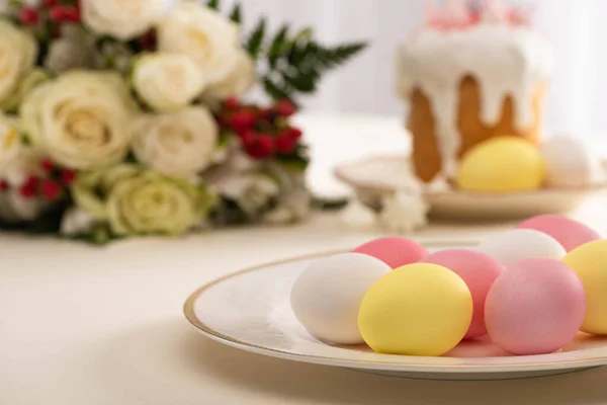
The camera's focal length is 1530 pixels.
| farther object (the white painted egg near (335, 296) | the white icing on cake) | the white icing on cake |
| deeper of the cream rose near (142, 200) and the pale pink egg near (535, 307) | the cream rose |
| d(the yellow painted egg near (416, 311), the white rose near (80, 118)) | 42.7 cm |
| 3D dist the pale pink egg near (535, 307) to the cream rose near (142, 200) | 43.9 cm |
